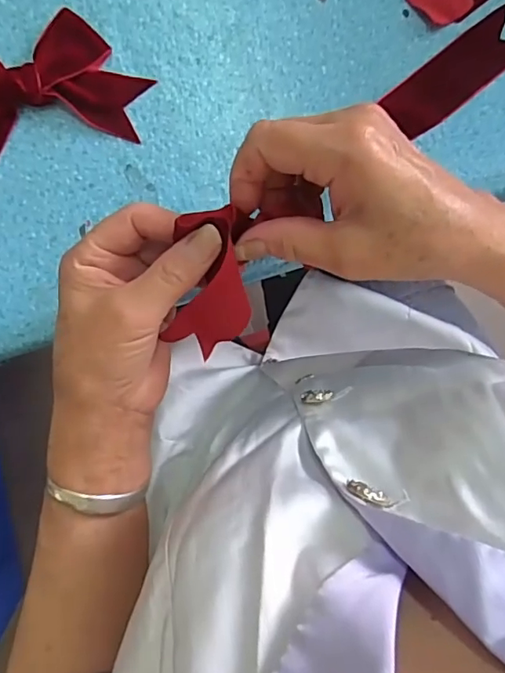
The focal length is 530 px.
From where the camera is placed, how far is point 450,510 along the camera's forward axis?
0.216 m

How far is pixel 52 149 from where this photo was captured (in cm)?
35.0

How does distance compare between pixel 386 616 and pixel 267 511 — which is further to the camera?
pixel 267 511

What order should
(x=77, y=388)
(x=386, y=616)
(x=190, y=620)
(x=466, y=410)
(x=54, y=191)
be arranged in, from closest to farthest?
1. (x=386, y=616)
2. (x=190, y=620)
3. (x=466, y=410)
4. (x=77, y=388)
5. (x=54, y=191)

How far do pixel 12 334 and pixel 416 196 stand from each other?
0.269 metres

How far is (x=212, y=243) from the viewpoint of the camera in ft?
0.871

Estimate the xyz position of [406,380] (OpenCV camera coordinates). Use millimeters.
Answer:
(80, 23, 278)

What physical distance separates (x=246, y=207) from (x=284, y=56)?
15.4 centimetres

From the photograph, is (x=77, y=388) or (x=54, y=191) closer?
(x=77, y=388)

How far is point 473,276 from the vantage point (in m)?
0.254

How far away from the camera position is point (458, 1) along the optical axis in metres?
0.366

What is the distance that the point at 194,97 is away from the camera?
356 millimetres

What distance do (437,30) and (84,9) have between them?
24.1 cm

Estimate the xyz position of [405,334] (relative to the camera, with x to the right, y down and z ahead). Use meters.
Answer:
(0.125, -0.002, 0.439)

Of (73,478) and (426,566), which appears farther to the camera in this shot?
(73,478)

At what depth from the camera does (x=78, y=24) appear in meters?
0.339

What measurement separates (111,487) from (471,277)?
0.216 meters

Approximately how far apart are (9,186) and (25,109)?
2.01 inches

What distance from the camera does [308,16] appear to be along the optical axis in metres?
0.358

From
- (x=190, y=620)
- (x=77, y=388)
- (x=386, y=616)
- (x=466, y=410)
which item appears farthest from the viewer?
(x=77, y=388)

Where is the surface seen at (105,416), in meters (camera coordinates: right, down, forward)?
(-0.076, 0.041, 0.275)

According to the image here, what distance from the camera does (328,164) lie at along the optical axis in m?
0.230

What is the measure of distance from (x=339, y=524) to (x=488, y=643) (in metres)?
0.069
